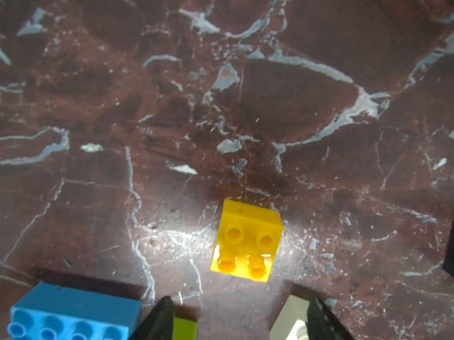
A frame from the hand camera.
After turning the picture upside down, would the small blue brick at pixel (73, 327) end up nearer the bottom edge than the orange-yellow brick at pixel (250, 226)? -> No
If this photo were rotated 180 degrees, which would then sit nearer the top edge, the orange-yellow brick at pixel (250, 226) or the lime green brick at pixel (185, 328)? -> The lime green brick
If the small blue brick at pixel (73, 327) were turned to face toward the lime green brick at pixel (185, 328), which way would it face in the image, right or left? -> Right
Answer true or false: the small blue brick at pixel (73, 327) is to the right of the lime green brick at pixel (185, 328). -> False
